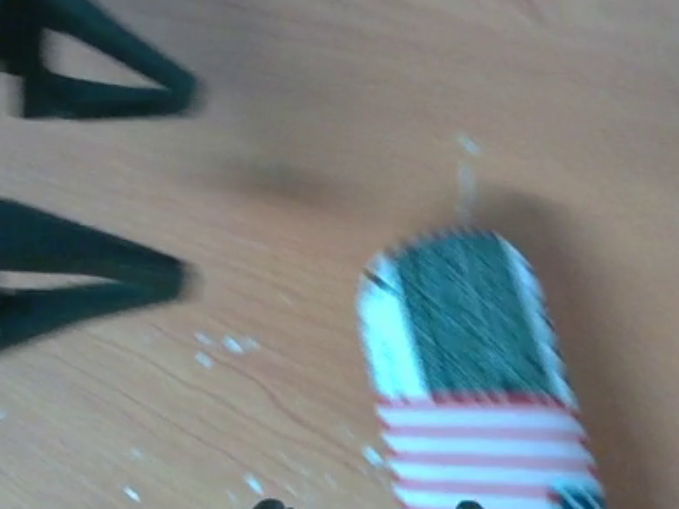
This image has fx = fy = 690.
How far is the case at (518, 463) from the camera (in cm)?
20.4
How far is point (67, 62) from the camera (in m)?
0.37
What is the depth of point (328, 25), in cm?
30.5
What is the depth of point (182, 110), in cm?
28.2
